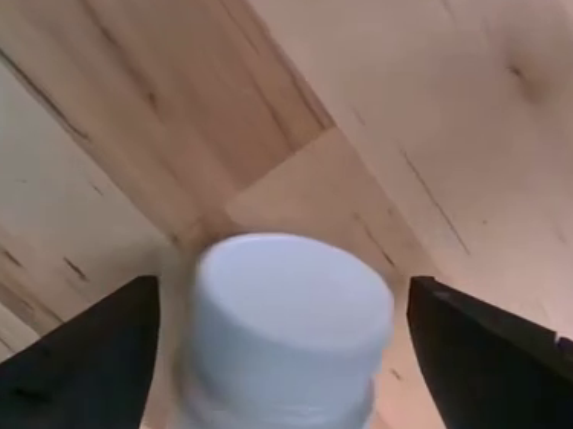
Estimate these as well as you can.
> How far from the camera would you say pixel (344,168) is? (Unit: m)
In camera coordinates, pixel (344,168) has a depth of 0.105 m.
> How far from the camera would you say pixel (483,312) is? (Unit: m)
In camera coordinates, pixel (483,312) has a depth of 0.089 m.
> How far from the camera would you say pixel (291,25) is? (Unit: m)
In camera coordinates, pixel (291,25) has a depth of 0.091 m.
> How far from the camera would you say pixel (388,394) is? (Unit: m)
In camera coordinates, pixel (388,394) has a depth of 0.133 m.
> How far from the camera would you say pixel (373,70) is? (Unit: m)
In camera coordinates, pixel (373,70) has a depth of 0.096 m.
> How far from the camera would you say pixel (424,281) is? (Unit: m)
In camera coordinates, pixel (424,281) has a depth of 0.105 m.
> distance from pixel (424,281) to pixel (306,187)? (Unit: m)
Between pixel (424,281) and pixel (306,187), the distance is 0.031 m.
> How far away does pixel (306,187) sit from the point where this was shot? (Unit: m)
In camera coordinates, pixel (306,187) has a depth of 0.106 m.
